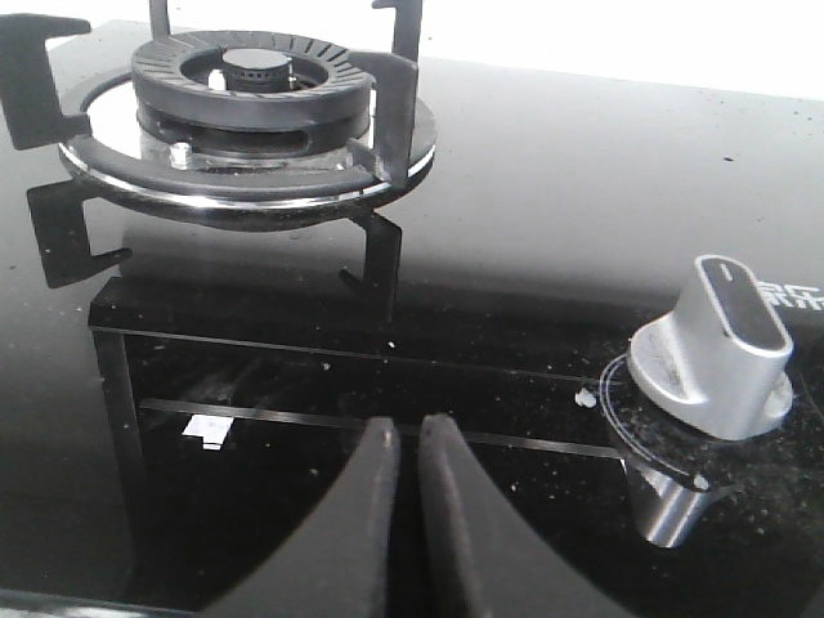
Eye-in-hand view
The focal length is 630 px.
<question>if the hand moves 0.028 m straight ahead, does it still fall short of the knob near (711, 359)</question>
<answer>Yes</answer>
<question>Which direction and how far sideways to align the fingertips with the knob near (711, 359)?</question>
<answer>Right: 0.074 m</answer>
